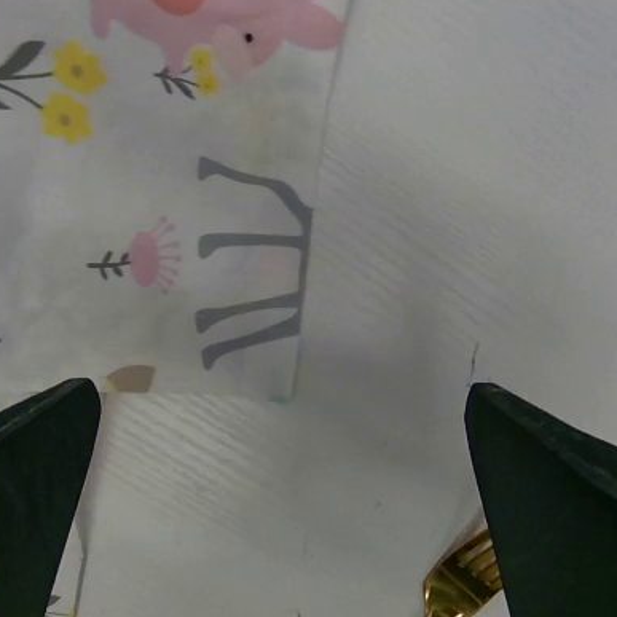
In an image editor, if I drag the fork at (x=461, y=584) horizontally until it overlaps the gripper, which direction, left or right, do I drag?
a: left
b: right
a
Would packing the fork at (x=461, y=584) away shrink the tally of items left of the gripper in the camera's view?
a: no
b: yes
a
